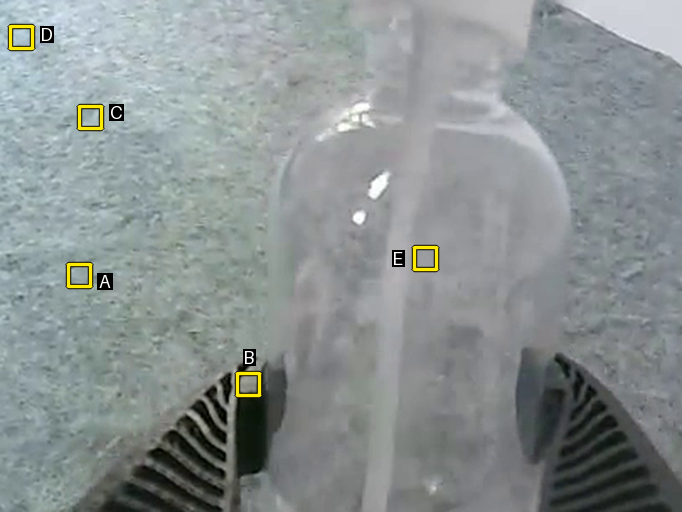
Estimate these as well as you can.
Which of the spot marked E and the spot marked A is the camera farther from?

spot marked A

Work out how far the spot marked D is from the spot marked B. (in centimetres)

36.8

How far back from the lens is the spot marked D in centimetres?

42.2

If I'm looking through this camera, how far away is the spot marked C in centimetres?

38.1

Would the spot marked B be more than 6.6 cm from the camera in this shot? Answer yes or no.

yes

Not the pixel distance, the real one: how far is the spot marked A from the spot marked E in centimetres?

23.0

